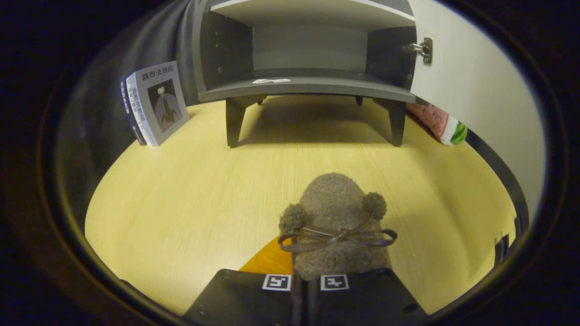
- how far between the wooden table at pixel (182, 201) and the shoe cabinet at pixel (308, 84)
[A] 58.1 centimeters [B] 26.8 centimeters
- B
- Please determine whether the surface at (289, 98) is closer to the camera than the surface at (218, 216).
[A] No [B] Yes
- A
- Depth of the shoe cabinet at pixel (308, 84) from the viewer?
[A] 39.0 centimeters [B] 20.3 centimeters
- B
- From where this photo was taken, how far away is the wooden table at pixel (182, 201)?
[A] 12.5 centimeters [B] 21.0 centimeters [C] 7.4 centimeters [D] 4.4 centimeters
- B
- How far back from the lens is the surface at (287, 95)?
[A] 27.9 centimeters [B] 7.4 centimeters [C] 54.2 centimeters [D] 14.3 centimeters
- C
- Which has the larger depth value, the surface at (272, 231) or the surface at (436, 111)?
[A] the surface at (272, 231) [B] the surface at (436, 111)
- B
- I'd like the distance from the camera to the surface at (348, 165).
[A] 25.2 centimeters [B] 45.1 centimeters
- A
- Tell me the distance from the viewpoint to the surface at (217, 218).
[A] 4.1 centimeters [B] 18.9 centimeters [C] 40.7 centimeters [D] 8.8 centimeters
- B
